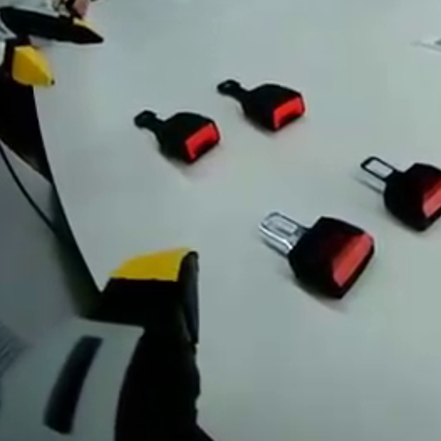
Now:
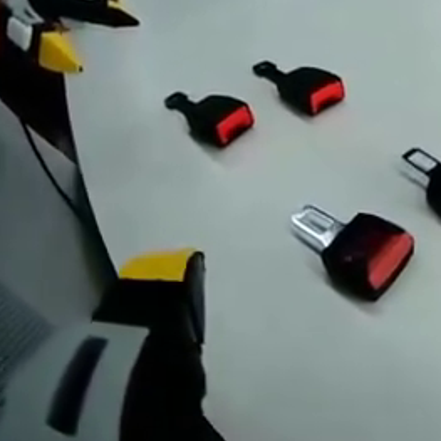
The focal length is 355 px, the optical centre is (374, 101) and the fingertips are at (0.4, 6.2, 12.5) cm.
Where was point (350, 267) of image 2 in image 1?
[315, 267]
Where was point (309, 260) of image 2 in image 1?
[276, 263]
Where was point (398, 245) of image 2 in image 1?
[358, 246]
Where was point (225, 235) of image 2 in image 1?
[200, 241]
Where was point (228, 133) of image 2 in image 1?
[196, 149]
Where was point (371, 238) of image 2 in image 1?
[333, 241]
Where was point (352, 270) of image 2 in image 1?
[318, 271]
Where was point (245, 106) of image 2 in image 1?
[212, 123]
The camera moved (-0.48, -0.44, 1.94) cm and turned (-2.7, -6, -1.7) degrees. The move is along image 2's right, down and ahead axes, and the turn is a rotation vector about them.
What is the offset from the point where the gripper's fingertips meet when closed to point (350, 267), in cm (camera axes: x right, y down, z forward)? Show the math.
In image 1: (315, 267)
Lens distortion: too large to triangulate
Depth by eye ≈ 20.3 cm
Right of the camera ≈ -1.5 cm
Down from the camera ≈ 10.3 cm
From the fingertips = (right, down, depth) - fingertips = (-1.5, 10.3, 20.3) - (0.4, 6.2, 12.5) = (-1.9, 4.1, 7.8) cm
Between the fingers? no
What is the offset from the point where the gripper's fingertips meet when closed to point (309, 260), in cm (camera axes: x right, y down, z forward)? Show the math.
In image 1: (276, 263)
Lens distortion: too large to triangulate
Depth by eye ≈ 23.4 cm
Right of the camera ≈ -4.7 cm
Down from the camera ≈ 11.4 cm
From the fingertips = (right, down, depth) - fingertips = (-4.7, 11.4, 23.4) - (0.4, 6.2, 12.5) = (-5.1, 5.2, 10.9) cm
Between the fingers? no
